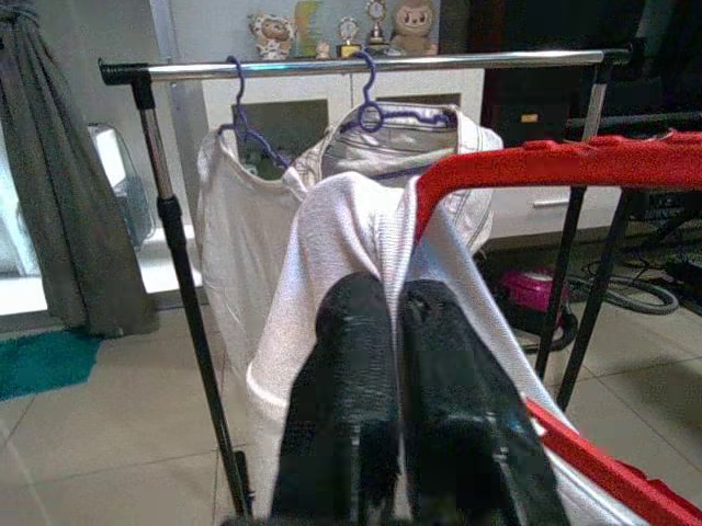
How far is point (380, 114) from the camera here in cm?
61.5

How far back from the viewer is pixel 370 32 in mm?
1417

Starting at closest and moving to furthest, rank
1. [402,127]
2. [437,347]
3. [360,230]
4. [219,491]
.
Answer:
1. [437,347]
2. [360,230]
3. [402,127]
4. [219,491]

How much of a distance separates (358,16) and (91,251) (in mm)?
1068

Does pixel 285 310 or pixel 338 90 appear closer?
pixel 285 310

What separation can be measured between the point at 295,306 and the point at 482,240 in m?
0.519

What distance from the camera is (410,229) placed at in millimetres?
96

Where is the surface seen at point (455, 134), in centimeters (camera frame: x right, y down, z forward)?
(12.9, -16.8, 59.2)

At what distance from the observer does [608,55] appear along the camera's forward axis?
728 millimetres

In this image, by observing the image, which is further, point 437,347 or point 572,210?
point 572,210

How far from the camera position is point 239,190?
0.626 m

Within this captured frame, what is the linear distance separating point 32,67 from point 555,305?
1313 mm

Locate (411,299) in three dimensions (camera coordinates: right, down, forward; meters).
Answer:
(0.010, 0.007, 0.083)

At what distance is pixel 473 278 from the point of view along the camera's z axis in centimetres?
11.0

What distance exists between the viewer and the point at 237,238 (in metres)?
0.663

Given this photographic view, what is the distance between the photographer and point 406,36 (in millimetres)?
1425

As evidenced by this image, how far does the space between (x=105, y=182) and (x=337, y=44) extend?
81.1 cm

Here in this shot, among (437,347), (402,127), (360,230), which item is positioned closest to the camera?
(437,347)

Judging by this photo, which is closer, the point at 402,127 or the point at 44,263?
the point at 402,127

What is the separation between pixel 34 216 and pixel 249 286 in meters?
0.897

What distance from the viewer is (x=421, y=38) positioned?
142.5 cm

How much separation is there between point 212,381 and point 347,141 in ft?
1.434

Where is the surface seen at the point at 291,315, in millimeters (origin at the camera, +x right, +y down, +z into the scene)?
(-19, 15, 124)
